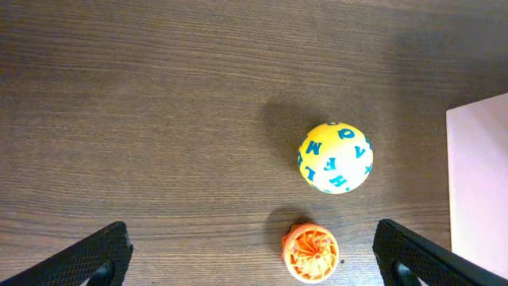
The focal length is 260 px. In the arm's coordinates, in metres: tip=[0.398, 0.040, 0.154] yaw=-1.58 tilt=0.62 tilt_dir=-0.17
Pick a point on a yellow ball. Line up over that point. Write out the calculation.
Yellow ball: at (336, 155)
Spot straight below the gripper: (234, 202)
Gap right in the picture: about 0.080 m
Gap up in the picture: about 0.043 m
Picture right, in the arm's axes = (cos(yaw), sin(yaw)) = (cos(-1.58), sin(-1.58)) = (-0.009, -1.000)
Picture up, in the arm's axes = (-sin(yaw), cos(yaw)) = (1.000, -0.009)
Move = gap right * picture right + gap up * picture up = 0.080 * (-0.009, -1.000) + 0.043 * (1.000, -0.009) = (0.042, -0.080) m
New position = tip + move = (0.398, 0.040) + (0.042, -0.080) = (0.440, -0.040) m
Length of the move = sqrt(0.042^2 + (-0.080)^2) = 0.090 m
Lined up already (within 0.02 m)? 0.090 >= 0.02, so no
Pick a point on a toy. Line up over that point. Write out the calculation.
Toy: at (309, 242)
Spot straight below the gripper: (234, 202)
Gap right in the picture: about 0.069 m
Gap up in the picture: about -0.034 m
Picture right, in the arm's axes = (cos(yaw), sin(yaw)) = (cos(-1.58), sin(-1.58)) = (-0.009, -1.000)
Picture up, in the arm's axes = (-sin(yaw), cos(yaw)) = (1.000, -0.009)
Move = gap right * picture right + gap up * picture up = 0.069 * (-0.009, -1.000) + (-0.034) * (1.000, -0.009) = (-0.035, -0.069) m
New position = tip + move = (0.398, 0.040) + (-0.035, -0.069) = (0.363, -0.029) m
Length of the move = sqrt((-0.035)^2 + (-0.069)^2) = 0.077 m
Lined up already (within 0.02 m)? 0.077 >= 0.02, so no
